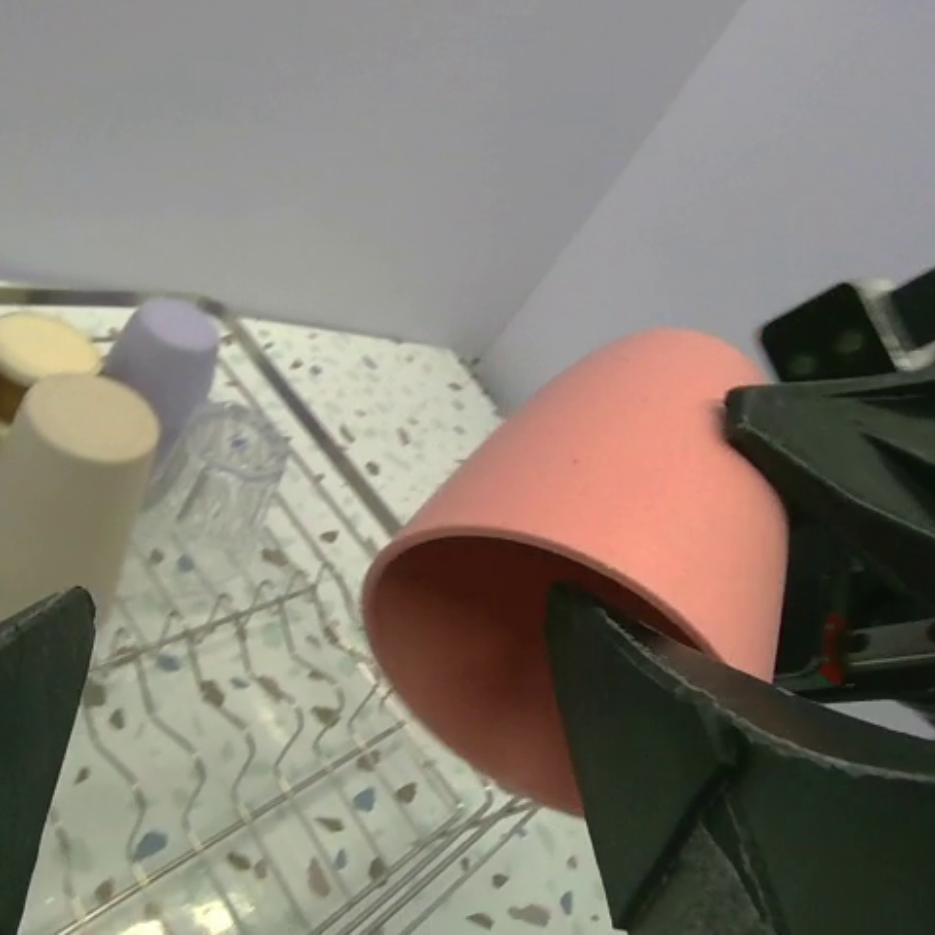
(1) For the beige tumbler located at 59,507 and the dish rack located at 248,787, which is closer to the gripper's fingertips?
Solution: The beige tumbler.
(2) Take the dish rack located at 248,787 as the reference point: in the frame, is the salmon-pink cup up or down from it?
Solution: Up.
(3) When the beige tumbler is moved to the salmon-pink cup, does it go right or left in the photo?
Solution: Right.
